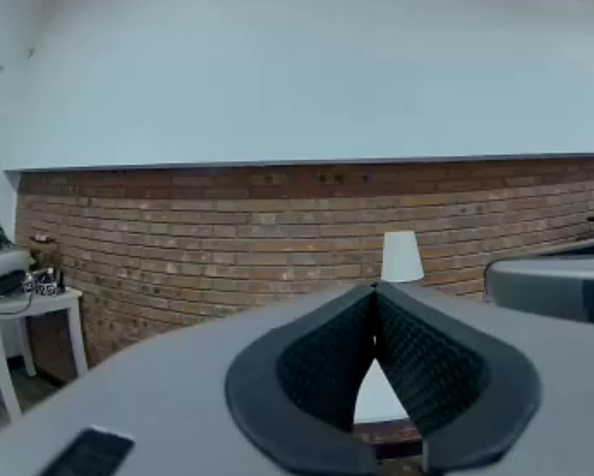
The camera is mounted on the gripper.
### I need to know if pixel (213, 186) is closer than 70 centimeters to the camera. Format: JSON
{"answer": false}

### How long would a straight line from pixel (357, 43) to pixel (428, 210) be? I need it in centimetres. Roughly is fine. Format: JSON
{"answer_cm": 82}

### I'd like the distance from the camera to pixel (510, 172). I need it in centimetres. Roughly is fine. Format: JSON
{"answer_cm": 94}

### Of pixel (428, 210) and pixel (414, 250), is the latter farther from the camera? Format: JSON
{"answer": false}

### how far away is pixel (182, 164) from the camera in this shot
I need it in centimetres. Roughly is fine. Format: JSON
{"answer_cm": 111}

